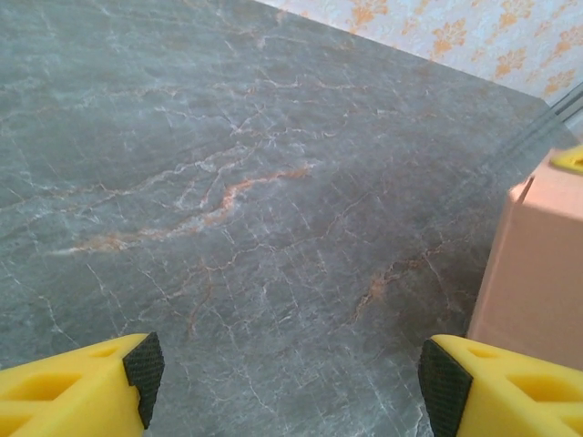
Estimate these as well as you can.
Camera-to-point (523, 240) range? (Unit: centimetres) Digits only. 13.1
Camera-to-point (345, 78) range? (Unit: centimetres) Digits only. 38.3
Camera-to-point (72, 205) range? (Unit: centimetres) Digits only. 18.3
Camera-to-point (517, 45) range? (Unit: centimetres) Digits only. 54.4
